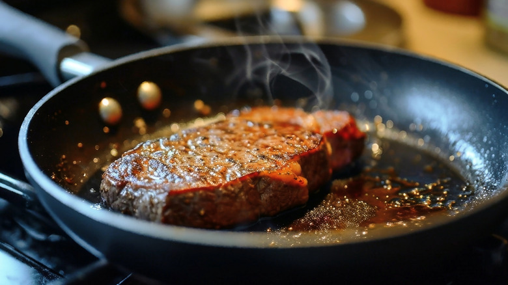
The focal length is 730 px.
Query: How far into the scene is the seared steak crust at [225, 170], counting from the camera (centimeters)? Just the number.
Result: 40.6
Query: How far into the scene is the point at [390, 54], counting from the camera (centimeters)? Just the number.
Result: 54.2
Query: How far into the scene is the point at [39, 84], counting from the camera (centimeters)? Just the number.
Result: 58.6
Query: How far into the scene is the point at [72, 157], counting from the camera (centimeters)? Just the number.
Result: 46.1
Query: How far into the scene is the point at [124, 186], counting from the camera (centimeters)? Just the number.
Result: 39.6
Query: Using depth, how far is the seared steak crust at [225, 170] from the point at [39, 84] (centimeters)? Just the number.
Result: 24.6
